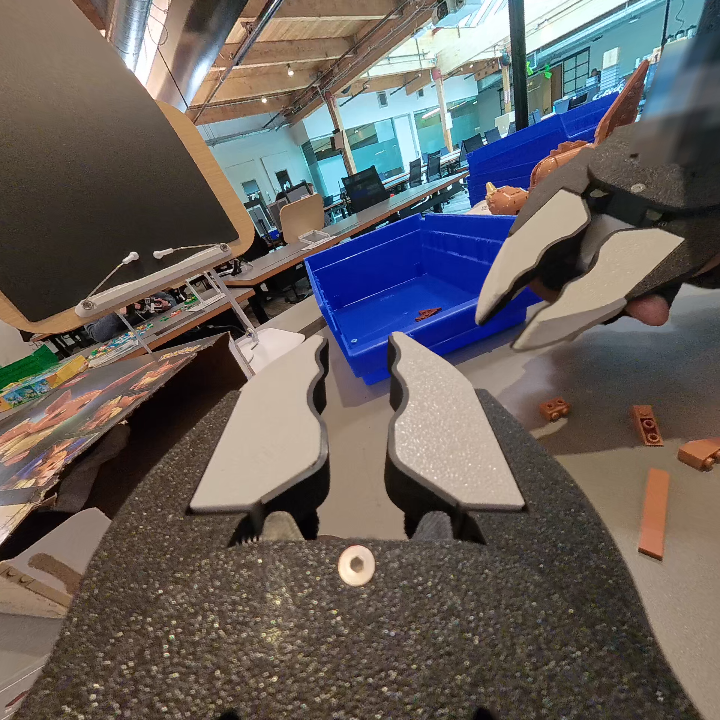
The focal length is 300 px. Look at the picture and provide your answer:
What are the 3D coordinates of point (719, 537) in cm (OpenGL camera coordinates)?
(16.0, -7.9, -13.4)

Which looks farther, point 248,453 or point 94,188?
point 94,188

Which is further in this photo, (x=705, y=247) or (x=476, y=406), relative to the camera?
(x=705, y=247)

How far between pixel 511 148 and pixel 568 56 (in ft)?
21.969

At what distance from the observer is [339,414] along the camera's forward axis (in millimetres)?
297

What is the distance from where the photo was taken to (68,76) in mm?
396

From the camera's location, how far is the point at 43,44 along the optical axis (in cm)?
39.0

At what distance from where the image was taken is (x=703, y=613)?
11.8 cm

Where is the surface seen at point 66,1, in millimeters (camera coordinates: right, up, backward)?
(-400, 488, -411)

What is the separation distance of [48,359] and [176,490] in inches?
84.52

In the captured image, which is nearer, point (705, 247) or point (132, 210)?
point (705, 247)

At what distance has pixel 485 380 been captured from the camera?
0.886ft

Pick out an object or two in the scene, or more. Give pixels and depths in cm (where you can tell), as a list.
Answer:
- printed cardboard box (78,409): 31.5 cm
- brown brick model (561,164)
- grey table (584,374): 23.9 cm
- flat orange tile (654,514): 14.7 cm
- blue bin (369,265): 52.3 cm

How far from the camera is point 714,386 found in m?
0.194

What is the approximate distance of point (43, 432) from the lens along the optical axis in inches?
11.41

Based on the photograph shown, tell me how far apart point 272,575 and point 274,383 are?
5.7cm

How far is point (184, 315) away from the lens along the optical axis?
156.5 cm

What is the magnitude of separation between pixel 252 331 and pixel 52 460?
0.317m
